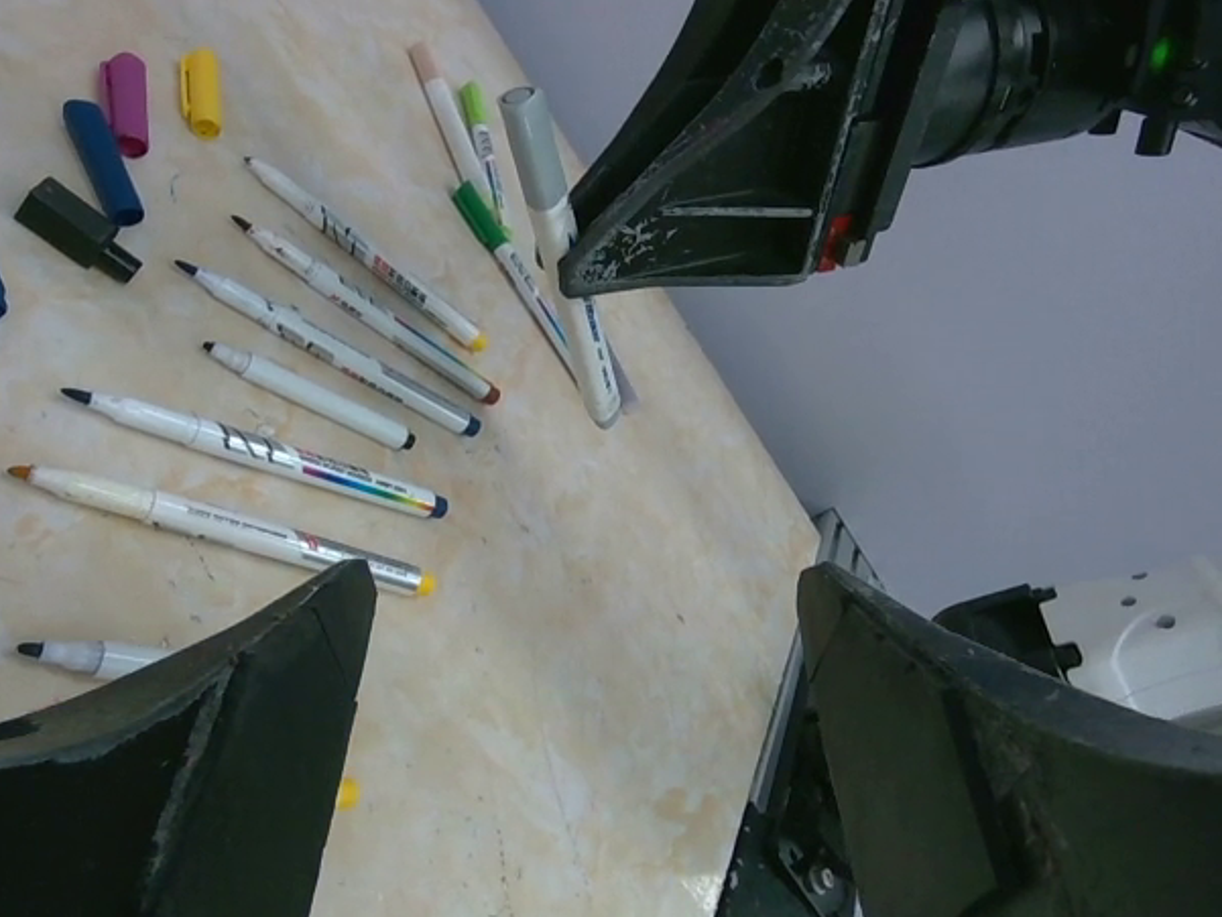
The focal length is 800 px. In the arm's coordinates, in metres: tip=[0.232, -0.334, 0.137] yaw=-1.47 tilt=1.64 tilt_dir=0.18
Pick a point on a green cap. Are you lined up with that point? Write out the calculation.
Green cap: pixel (474, 208)
Where the gripper would land if it went straight down: (250, 785)
Offset right in the picture ≈ 0.013 m
Offset up in the picture ≈ 0.333 m
Picture right, in the arm's axes = (cos(yaw), sin(yaw)) = (cos(-1.47), sin(-1.47)) = (0.101, -0.995)
Picture up, in the arm's axes = (-sin(yaw), cos(yaw)) = (0.995, 0.101)
Move = offset right × picture right + offset up × picture up = 0.013 × (0.101, -0.995) + 0.333 × (0.995, 0.101) = (0.333, 0.021) m
Goal = tip + move = (0.232, -0.334) + (0.333, 0.021) = (0.565, -0.313) m
Length of the move = √(0.333² + 0.021²) = 0.334 m
Lined up (within 0.02 m)? 0.334 ≥ 0.02, so no
